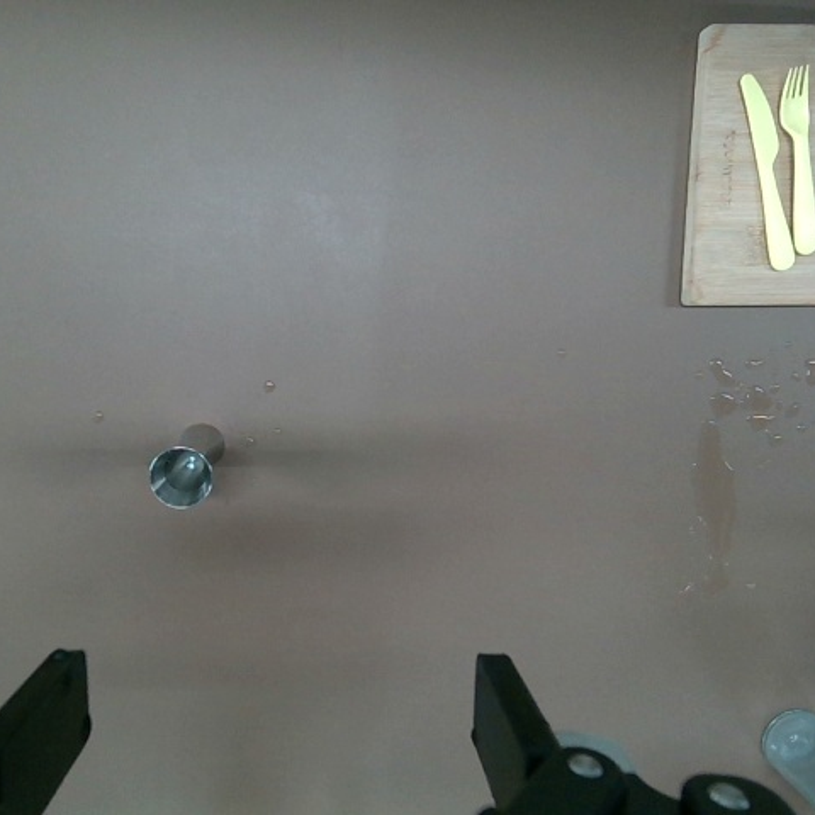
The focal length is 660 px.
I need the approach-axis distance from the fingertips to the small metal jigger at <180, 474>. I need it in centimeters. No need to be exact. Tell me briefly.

Close to 35 centimeters.

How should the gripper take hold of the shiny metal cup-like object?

Gently, around its sides

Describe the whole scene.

A smooth grey-brown surface is seen from above, with a small shiny metal cup on the left and a wooden board holding a pale yellow knife and fork at the top right. Drops and a streak of liquid lie below the board, and a clear object is partly in view at the bottom right. The black fingers of a gripper reach in from the bottom edge.

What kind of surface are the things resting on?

A plain, smooth grey-brown surface

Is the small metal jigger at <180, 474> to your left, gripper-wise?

yes

